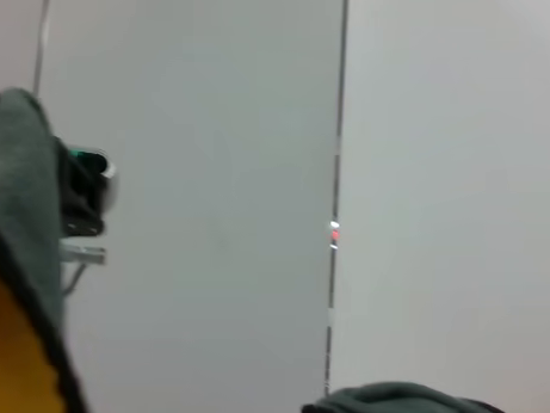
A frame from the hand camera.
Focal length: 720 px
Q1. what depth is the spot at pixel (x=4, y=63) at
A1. 32.5 inches

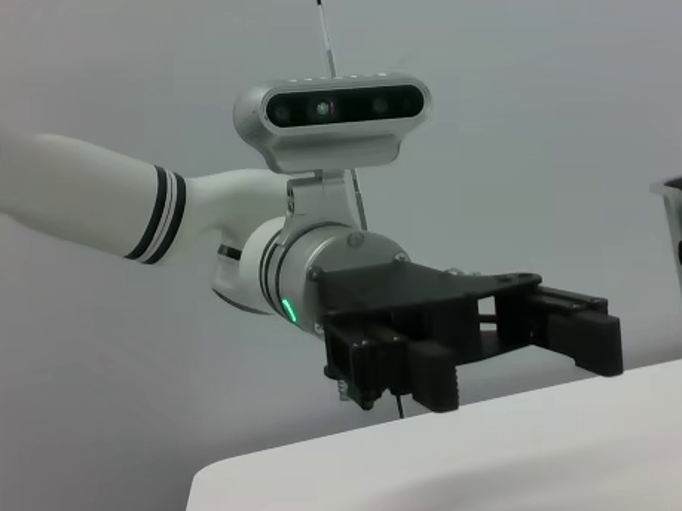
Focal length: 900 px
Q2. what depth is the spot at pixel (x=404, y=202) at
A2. 32.3 inches

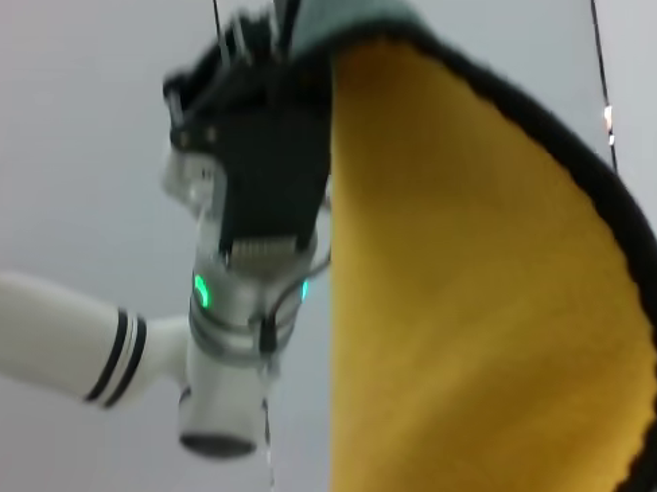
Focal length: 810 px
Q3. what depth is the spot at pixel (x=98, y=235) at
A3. 30.6 inches

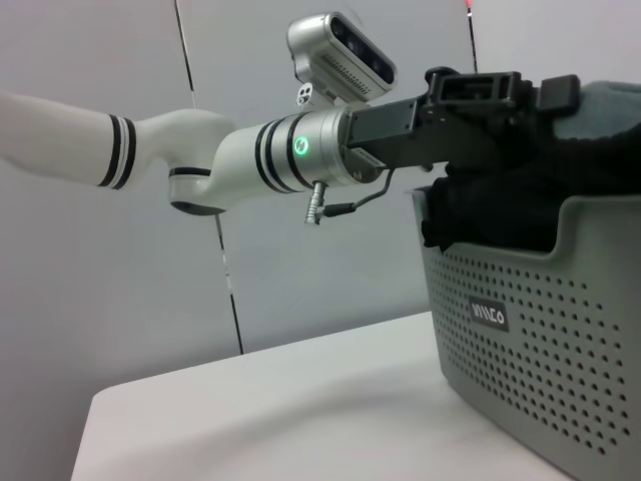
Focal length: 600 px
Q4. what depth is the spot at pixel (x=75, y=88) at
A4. 29.6 inches

